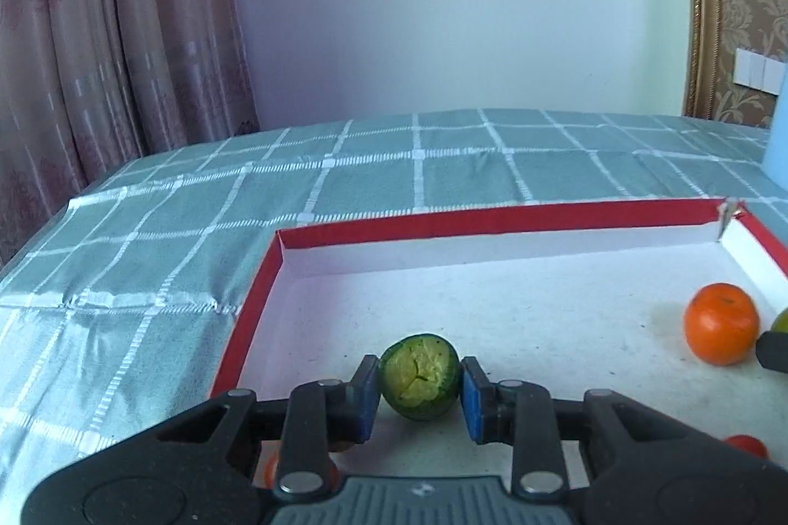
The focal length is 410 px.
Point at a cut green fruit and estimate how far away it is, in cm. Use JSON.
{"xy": [420, 367], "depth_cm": 14.1}
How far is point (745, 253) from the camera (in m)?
0.226
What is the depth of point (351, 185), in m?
0.360
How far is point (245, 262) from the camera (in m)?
0.271
